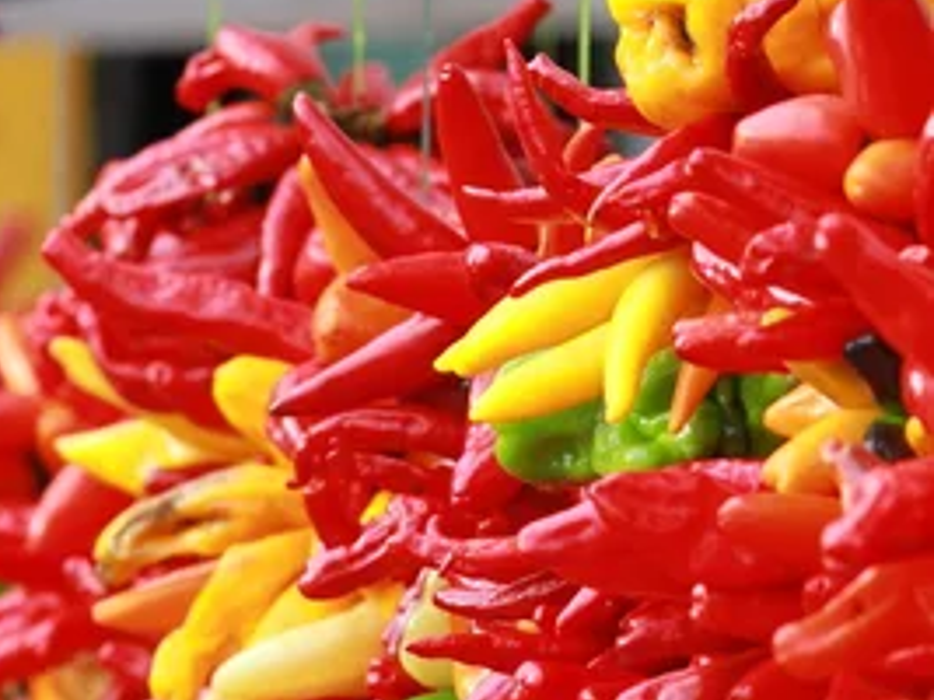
- the red chili pepper @ (183,302) measured width: 0.02 m.
- the red chili pepper @ (183,302) camera distance: 1.66 m.
